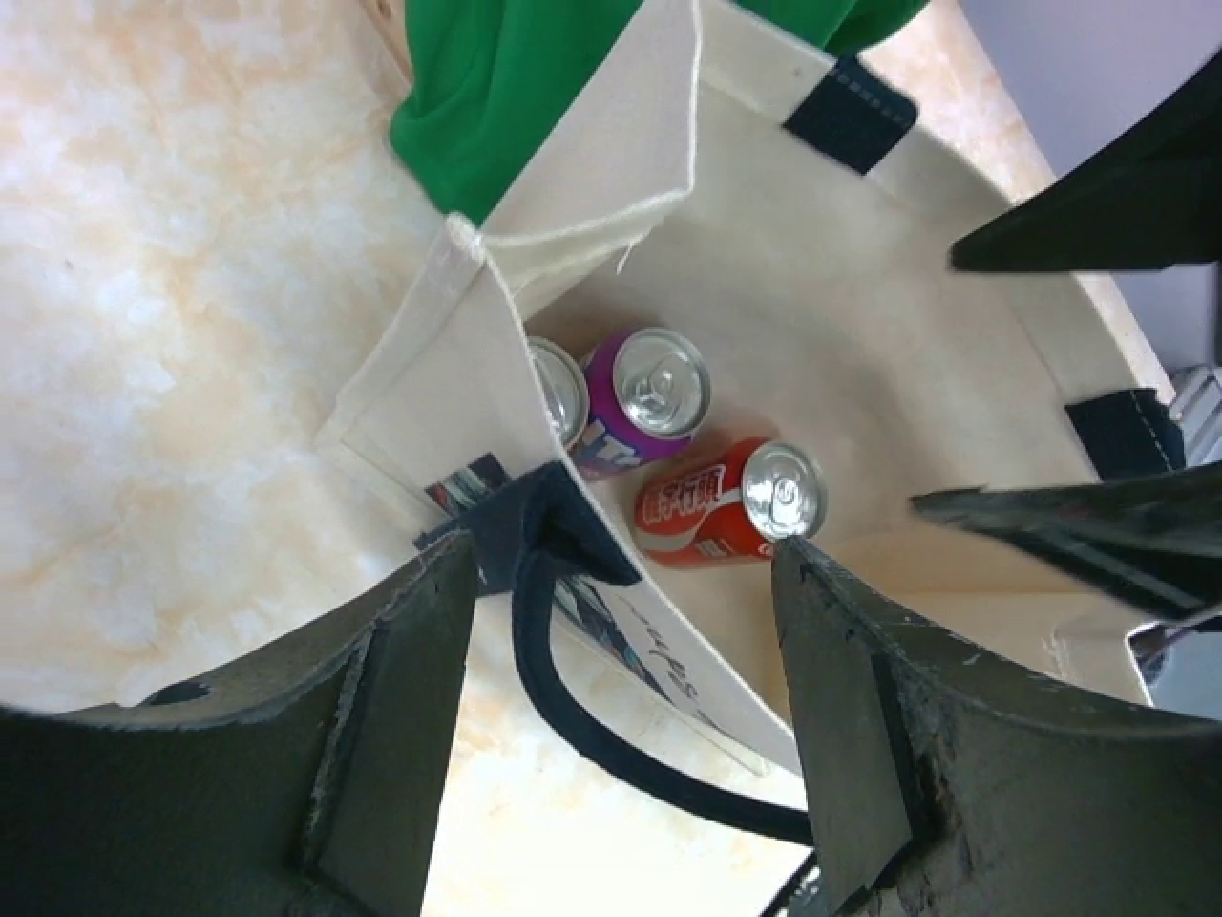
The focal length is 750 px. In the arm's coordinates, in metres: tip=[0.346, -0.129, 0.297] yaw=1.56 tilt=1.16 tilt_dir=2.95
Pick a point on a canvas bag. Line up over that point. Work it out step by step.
Canvas bag: pixel (812, 211)
Spot straight below the gripper: (540, 584)
Offset right in the picture: about 0.110 m
Offset up in the picture: about 0.152 m
Picture right, in the arm's axes = (cos(yaw), sin(yaw)) = (cos(1.56), sin(1.56)) = (0.011, 1.000)
Picture up, in the arm's axes = (-sin(yaw), cos(yaw)) = (-1.000, 0.011)
Move = offset right * picture right + offset up * picture up = 0.110 * (0.011, 1.000) + 0.152 * (-1.000, 0.011) = (-0.151, 0.112) m
Target = tip + move = (0.346, -0.129) + (-0.151, 0.112) = (0.195, -0.017) m
Length of the move = sqrt((-0.151)^2 + 0.112^2) = 0.188 m
Lined up before the move (within 0.02 m)? 0.188 >= 0.02, so no
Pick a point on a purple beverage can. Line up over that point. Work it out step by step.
Purple beverage can: pixel (646, 377)
Spot straight below the gripper: (540, 584)
Offset right in the picture: about 0.076 m
Offset up in the picture: about 0.108 m
Picture right, in the arm's axes = (cos(yaw), sin(yaw)) = (cos(1.56), sin(1.56)) = (0.011, 1.000)
Picture up, in the arm's axes = (-sin(yaw), cos(yaw)) = (-1.000, 0.011)
Move = offset right * picture right + offset up * picture up = 0.076 * (0.011, 1.000) + 0.108 * (-1.000, 0.011) = (-0.107, 0.077) m
Target = tip + move = (0.346, -0.129) + (-0.107, 0.077) = (0.239, -0.052) m
Length of the move = sqrt((-0.107)^2 + 0.077^2) = 0.132 m
Lined up before the move (within 0.02 m)? 0.132 >= 0.02, so no
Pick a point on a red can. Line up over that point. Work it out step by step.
Red can: pixel (718, 511)
Spot straight below the gripper: (540, 584)
Offset right in the picture: about 0.124 m
Offset up in the picture: about 0.051 m
Picture right, in the arm's axes = (cos(yaw), sin(yaw)) = (cos(1.56), sin(1.56)) = (0.011, 1.000)
Picture up, in the arm's axes = (-sin(yaw), cos(yaw)) = (-1.000, 0.011)
Move = offset right * picture right + offset up * picture up = 0.124 * (0.011, 1.000) + 0.051 * (-1.000, 0.011) = (-0.050, 0.125) m
Target = tip + move = (0.346, -0.129) + (-0.050, 0.125) = (0.296, -0.004) m
Length of the move = sqrt((-0.050)^2 + 0.125^2) = 0.135 m
Lined up before the move (within 0.02 m)? 0.135 >= 0.02, so no
